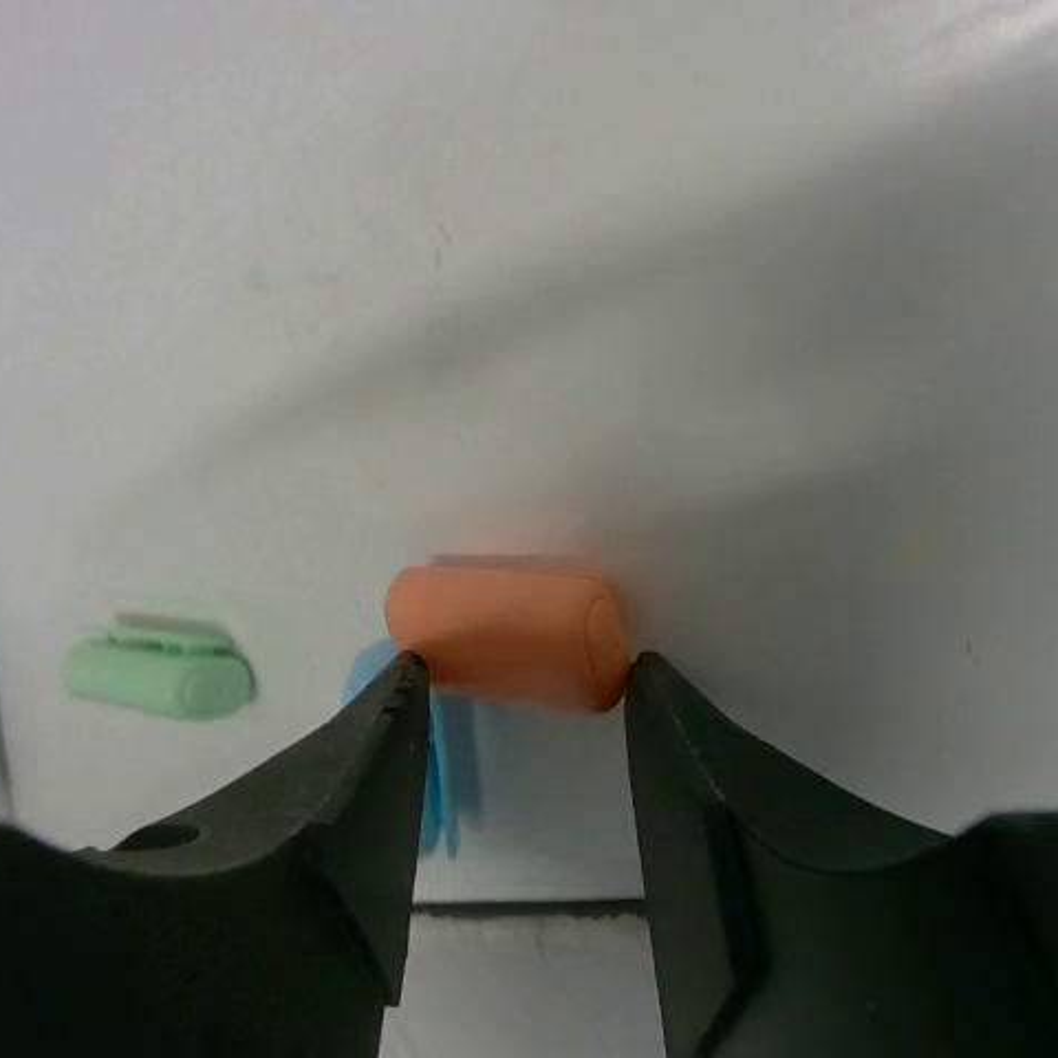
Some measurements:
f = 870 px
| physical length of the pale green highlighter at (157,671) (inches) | 1.7 |
